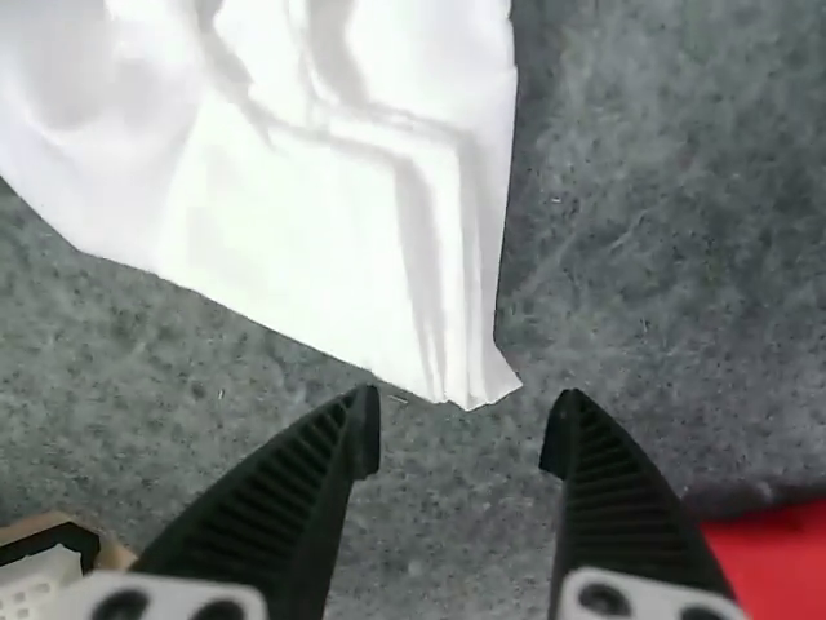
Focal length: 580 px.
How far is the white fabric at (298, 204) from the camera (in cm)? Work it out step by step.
Physical size ~ 14.9 cm
Endpoints: (31, 204), (505, 204)
Apparent size = 505 - 31 = 474 px
Depth = focal length * physical size / apparent size = 580 * 14.9 / 474 = 18.2 cm
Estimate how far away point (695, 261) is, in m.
0.197
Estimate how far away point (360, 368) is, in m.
0.214
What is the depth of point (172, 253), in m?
0.191
